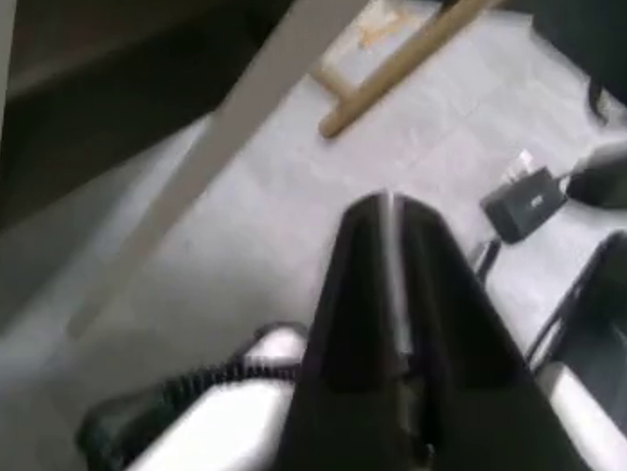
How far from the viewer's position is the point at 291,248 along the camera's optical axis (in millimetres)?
905

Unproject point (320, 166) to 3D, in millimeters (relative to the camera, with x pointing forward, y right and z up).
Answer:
(967, 14, 114)

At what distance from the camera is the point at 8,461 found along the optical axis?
626mm

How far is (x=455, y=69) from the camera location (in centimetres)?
110.8

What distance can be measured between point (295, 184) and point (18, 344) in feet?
1.480

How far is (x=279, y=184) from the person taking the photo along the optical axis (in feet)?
3.011

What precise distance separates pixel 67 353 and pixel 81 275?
0.094 metres

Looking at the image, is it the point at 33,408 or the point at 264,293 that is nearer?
the point at 33,408

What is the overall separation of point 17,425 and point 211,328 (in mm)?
253

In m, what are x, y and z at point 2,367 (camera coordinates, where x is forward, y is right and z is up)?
(0.654, -0.338, -0.145)

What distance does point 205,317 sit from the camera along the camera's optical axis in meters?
0.800

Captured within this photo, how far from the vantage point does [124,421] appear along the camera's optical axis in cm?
46.4

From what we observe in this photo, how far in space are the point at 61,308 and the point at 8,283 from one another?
64mm

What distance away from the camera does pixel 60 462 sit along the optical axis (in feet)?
2.131

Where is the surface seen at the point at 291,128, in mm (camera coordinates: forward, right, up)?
(954, -33, 173)

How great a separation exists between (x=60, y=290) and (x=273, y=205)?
328mm

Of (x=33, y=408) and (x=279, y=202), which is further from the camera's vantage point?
(x=279, y=202)

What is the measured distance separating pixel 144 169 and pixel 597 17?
2.273 ft

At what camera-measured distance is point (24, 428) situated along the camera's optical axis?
64.5cm

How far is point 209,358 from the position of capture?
791 millimetres
